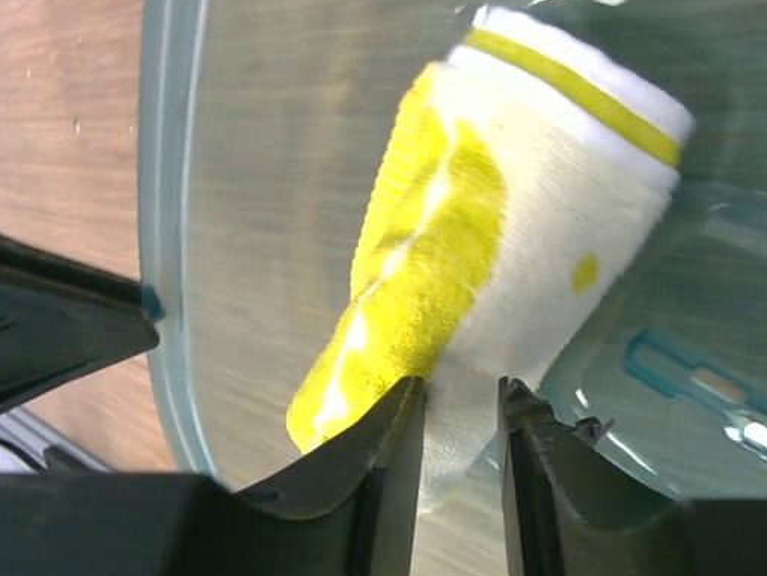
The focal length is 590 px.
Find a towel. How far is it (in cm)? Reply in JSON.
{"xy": [529, 175], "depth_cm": 13.4}
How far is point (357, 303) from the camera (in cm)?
15.0
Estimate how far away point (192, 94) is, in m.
0.278
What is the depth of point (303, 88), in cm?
23.3
